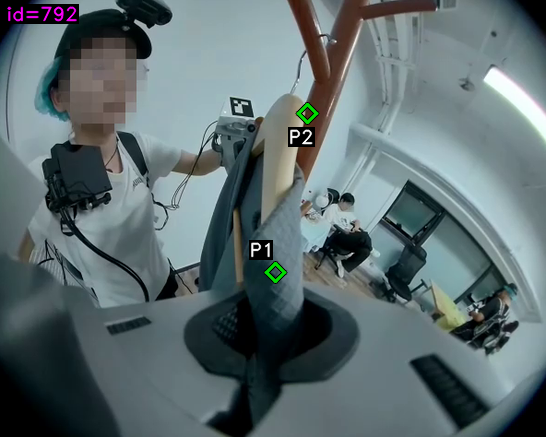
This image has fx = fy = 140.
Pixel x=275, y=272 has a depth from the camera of 6.4 centimeters.
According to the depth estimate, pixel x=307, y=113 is 9.3 centimeters from the camera.
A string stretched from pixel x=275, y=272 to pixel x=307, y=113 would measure 11.7 centimeters.
